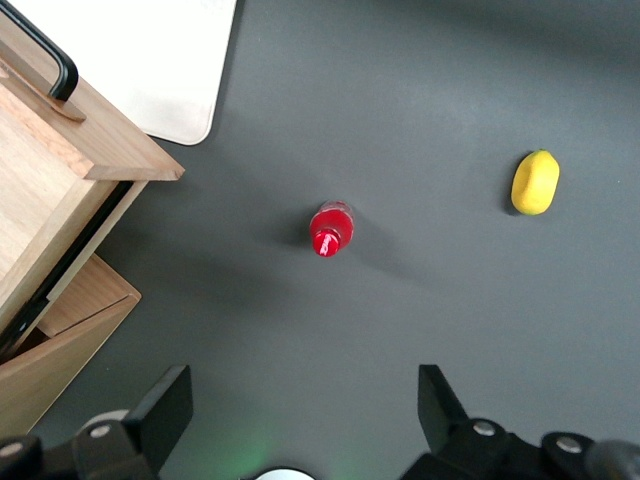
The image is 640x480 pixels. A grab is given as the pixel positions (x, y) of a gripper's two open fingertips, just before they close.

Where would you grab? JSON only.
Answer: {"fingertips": [[298, 237], [361, 233]]}

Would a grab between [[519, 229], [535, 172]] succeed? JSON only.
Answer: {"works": false, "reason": "finger_hits_object"}

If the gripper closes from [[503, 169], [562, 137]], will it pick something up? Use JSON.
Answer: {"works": false, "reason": "slips"}

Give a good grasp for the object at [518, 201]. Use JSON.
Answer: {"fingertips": [[524, 214], [540, 147]]}

